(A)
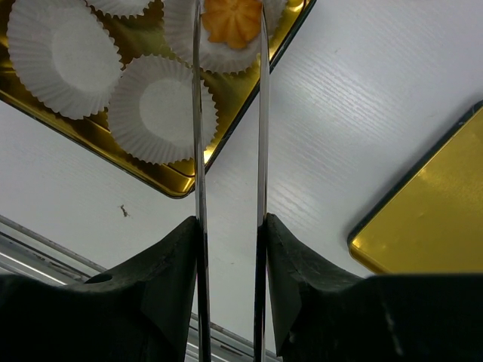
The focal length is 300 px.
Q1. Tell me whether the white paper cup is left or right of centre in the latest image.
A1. left

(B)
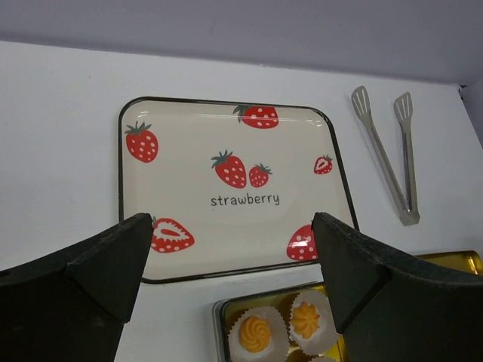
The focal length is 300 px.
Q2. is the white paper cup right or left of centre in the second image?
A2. right

